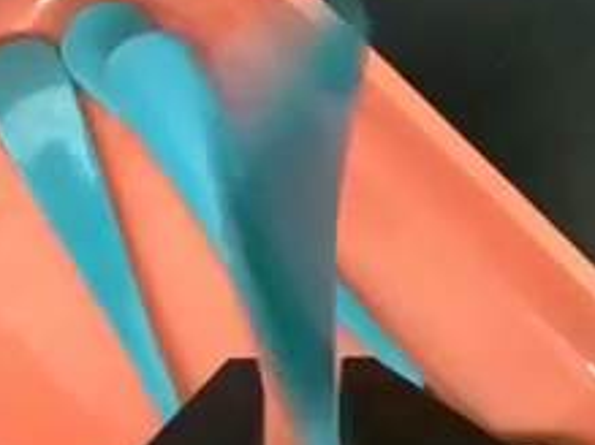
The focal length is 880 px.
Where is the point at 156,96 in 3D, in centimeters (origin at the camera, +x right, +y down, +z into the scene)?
(-2.4, -2.1, 14.5)

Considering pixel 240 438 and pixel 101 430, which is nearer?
pixel 240 438

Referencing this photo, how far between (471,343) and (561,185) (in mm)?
36

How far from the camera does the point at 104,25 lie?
0.149m

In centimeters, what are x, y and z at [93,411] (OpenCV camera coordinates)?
(-4.4, 4.1, 18.5)

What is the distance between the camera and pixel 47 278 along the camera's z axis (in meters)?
0.177

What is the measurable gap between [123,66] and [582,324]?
98mm

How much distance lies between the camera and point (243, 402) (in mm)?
90

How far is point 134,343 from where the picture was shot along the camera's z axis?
0.173 m

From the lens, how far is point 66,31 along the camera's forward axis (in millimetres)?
153

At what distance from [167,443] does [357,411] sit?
2.3cm

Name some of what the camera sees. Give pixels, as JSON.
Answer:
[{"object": "teal-handled spoon", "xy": [286, 207]}]

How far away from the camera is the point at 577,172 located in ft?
0.582

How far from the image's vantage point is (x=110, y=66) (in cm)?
14.7

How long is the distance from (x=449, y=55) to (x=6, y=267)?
0.097 m

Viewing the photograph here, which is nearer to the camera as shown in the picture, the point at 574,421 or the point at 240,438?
the point at 240,438

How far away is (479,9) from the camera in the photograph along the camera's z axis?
0.168 m
